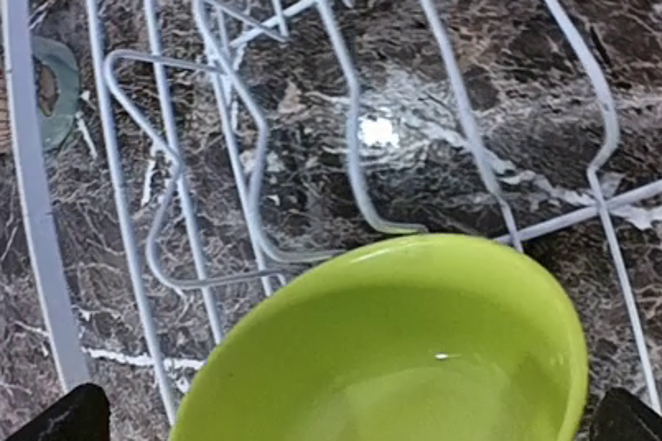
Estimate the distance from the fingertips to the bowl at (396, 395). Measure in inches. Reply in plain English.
The distance from the fingertips to the bowl at (396, 395) is 3.1 inches.
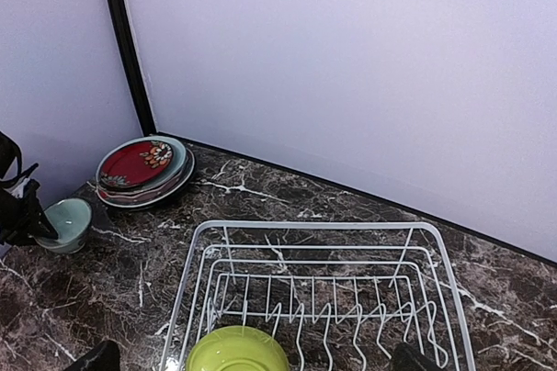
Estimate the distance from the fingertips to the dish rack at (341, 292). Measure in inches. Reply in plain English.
The distance from the fingertips to the dish rack is 14.4 inches.
